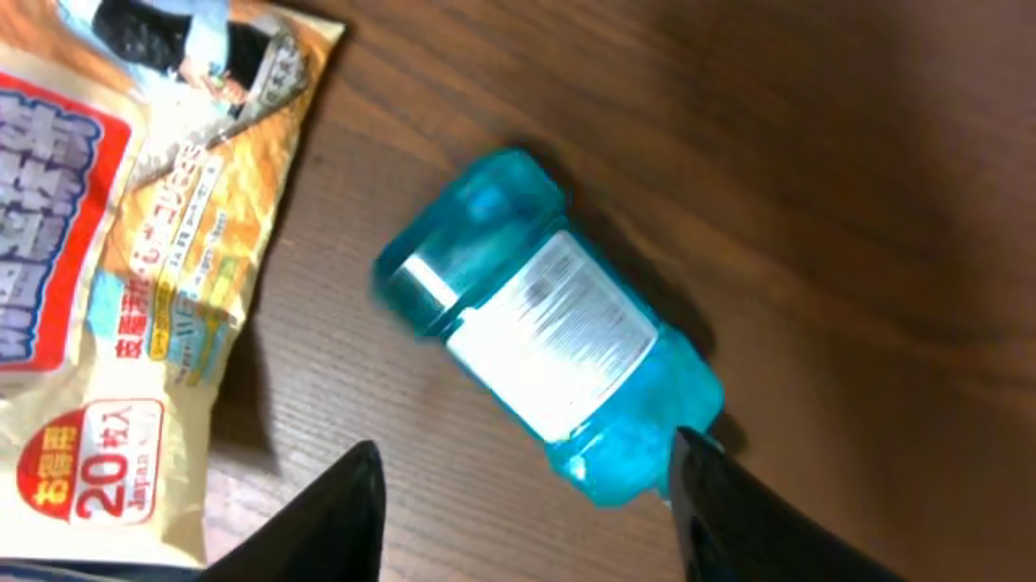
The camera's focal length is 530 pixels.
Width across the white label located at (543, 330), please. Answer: 5.2 centimetres.
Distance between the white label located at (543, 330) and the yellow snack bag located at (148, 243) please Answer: 13.7 centimetres.
